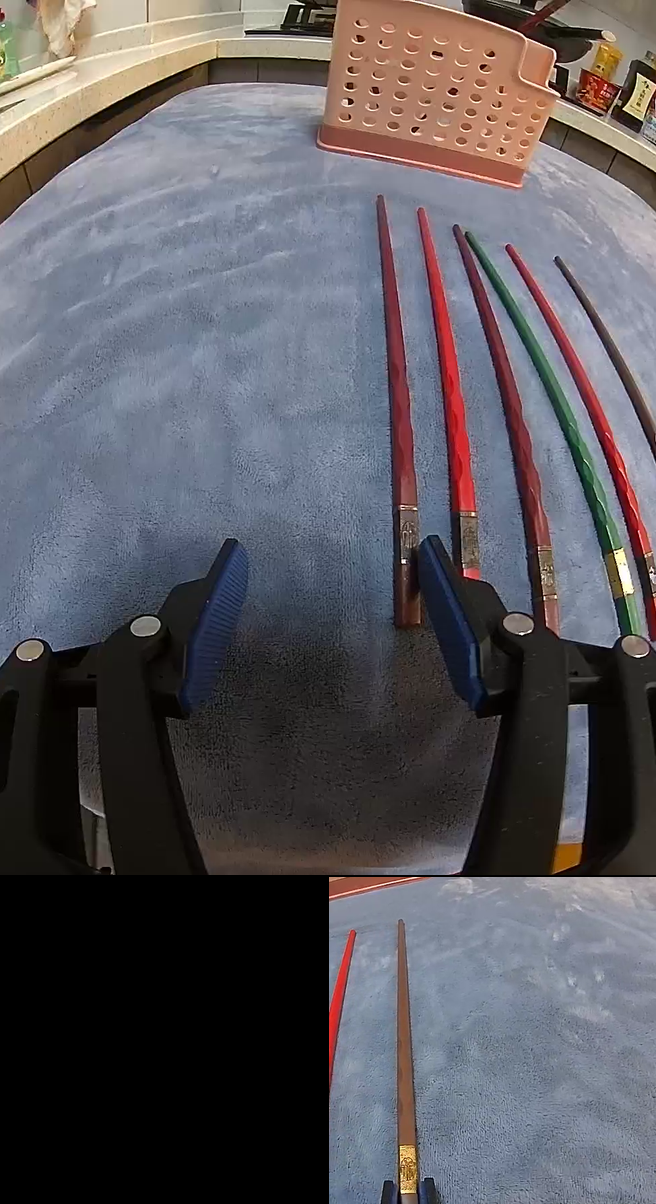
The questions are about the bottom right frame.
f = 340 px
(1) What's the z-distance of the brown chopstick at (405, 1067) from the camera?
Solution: 15.5 centimeters.
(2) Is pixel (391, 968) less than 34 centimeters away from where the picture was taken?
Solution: Yes.
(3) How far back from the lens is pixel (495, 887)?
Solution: 30.8 centimeters.
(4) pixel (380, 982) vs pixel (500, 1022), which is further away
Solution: Pixel (380, 982).
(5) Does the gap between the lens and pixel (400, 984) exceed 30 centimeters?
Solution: No.
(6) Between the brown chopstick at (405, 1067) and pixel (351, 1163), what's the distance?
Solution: 5.1 centimeters.
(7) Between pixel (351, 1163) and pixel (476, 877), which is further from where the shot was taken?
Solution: Pixel (476, 877).
